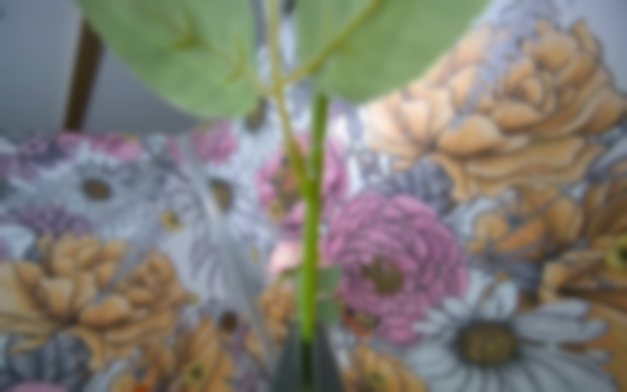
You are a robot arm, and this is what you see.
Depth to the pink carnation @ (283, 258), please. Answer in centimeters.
About 31.2 centimetres.

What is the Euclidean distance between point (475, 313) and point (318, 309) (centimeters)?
About 34.5 centimetres.

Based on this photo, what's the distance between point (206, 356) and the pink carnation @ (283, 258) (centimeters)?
About 53.9 centimetres.

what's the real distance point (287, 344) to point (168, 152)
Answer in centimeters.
About 86.1 centimetres.

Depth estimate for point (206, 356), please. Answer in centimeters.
About 64.1 centimetres.

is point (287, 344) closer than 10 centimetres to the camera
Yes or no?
Yes.

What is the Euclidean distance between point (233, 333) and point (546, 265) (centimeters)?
About 79.3 centimetres.

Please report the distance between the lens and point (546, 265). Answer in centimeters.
About 37.1 centimetres.

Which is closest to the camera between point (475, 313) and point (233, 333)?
Point (475, 313).

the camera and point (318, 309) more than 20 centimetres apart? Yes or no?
Yes.

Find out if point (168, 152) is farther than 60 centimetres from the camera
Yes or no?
Yes.

